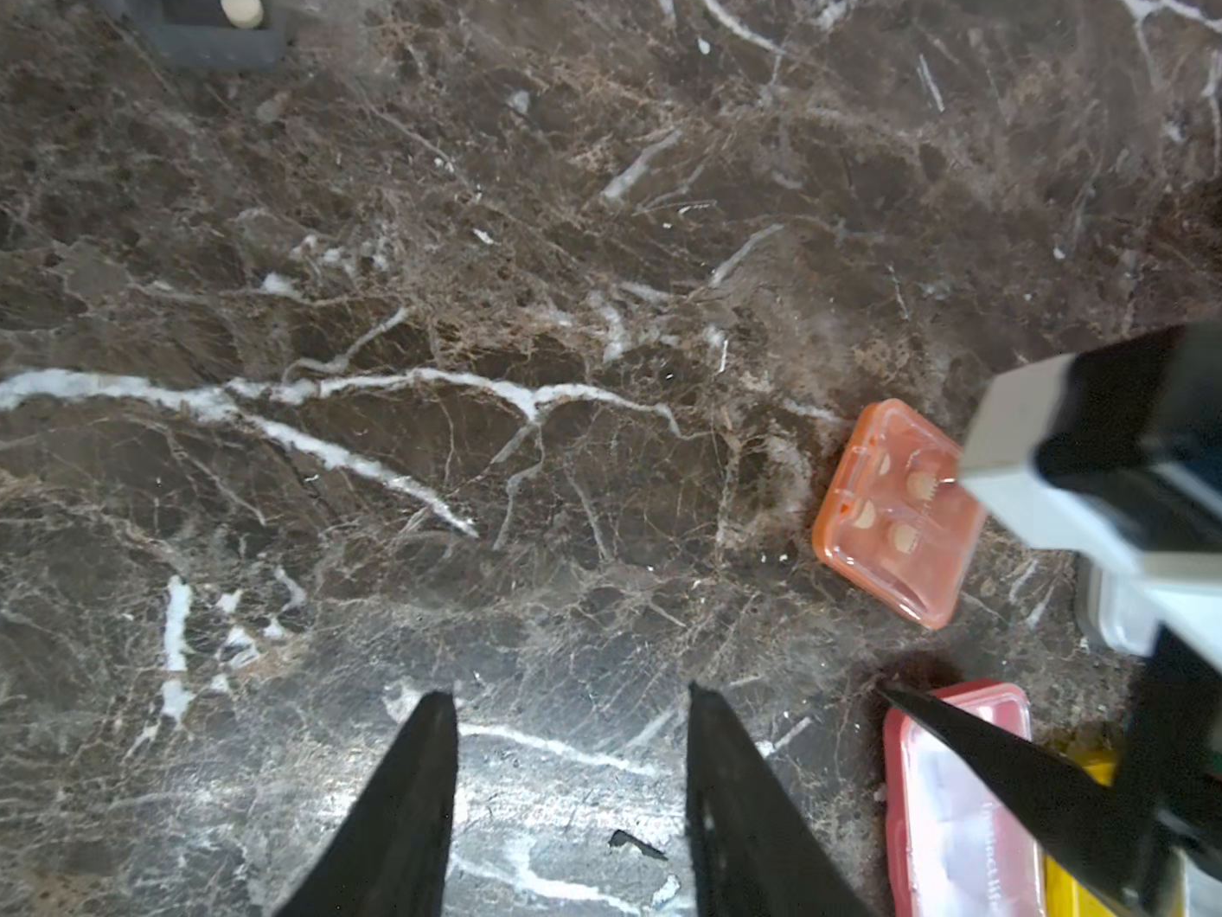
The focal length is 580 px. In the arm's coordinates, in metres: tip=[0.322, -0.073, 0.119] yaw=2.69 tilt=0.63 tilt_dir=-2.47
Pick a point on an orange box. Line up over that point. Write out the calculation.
Orange box: pixel (897, 529)
Spot straight below the gripper: (474, 584)
Offset right in the picture ≈ 0.165 m
Offset up in the picture ≈ 0.012 m
Picture right, in the arm's axes = (cos(yaw), sin(yaw)) = (cos(2.69), sin(2.69)) = (-0.900, 0.436)
Picture up, in the arm's axes = (-sin(yaw), cos(yaw)) = (-0.436, -0.900)
Move = offset right × picture right + offset up × picture up = 0.165 × (-0.900, 0.436) + 0.012 × (-0.436, -0.900) = (-0.154, 0.061) m
Goal = tip + move = (0.322, -0.073) + (-0.154, 0.061) = (0.168, -0.012) m
Distance to move = √((-0.154)² + 0.061²) = 0.166 m
Lined up before moving (within 0.02 m)? 0.166 ≥ 0.02, so no
